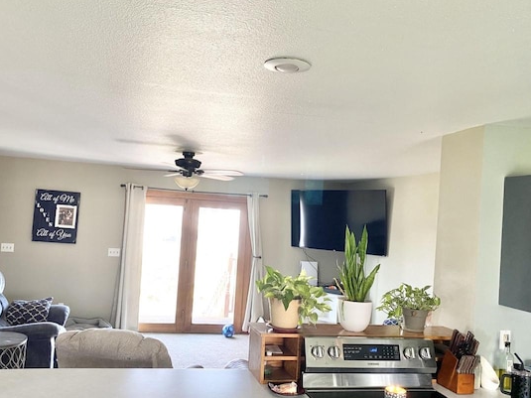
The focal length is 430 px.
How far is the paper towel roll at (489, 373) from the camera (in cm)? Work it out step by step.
Edge pixels: (484, 356), (485, 389)
True span ≈ 16.6 cm
Apparent span = √((485 - 484)² + (389 - 356)²) = 33 px
Distance from the camera = focal length × true span / apparent span = 430 × 16.6 / 33 = 216.3 cm
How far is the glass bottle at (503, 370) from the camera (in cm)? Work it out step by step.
Edge pixels: (507, 341), (501, 391)
True span ≈ 27.5 cm
Apparent span = √((507 - 501)² + (391 - 341)²) = 50 px
Distance from the camera = focal length × true span / apparent span = 430 × 27.5 / 50 = 236.5 cm
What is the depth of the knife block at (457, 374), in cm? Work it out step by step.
Edge pixels: (464, 354), (455, 393)
True span ≈ 19.9 cm
Apparent span = √((464 - 455)² + (393 - 354)²) = 40 px
Distance from the camera = focal length × true span / apparent span = 430 × 19.9 / 40 = 213.9 cm
